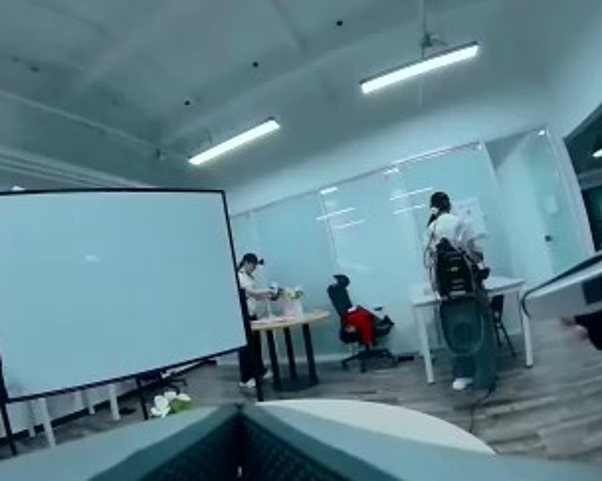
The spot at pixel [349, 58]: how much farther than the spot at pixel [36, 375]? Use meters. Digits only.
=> 2.67
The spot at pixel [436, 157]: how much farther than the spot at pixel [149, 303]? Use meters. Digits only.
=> 2.59
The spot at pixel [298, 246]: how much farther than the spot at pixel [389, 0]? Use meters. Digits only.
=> 1.43
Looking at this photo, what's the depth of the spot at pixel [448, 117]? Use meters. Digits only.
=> 3.79
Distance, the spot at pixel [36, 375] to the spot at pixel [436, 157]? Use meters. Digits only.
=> 4.41
